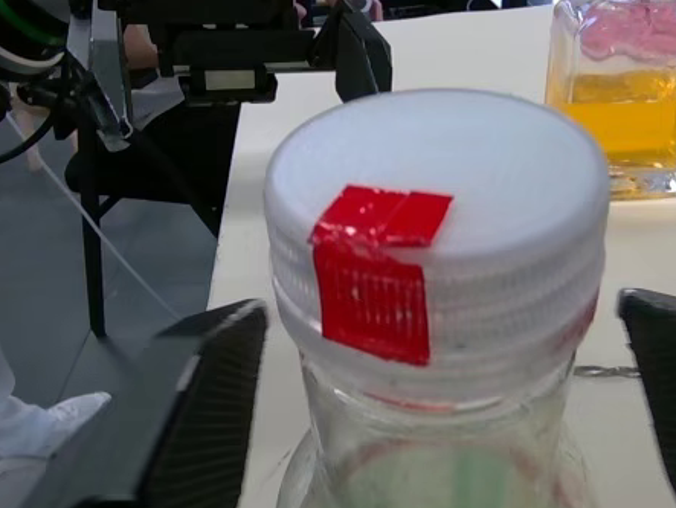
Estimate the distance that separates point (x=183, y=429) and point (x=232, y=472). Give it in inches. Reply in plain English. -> About 0.7 inches, straight-line.
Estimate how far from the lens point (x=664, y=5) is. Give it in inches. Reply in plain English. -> I'd estimate 12.5 inches.
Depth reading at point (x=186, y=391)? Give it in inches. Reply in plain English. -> It's about 2.7 inches away.
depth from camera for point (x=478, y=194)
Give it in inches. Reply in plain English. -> Roughly 2.6 inches from the viewpoint.
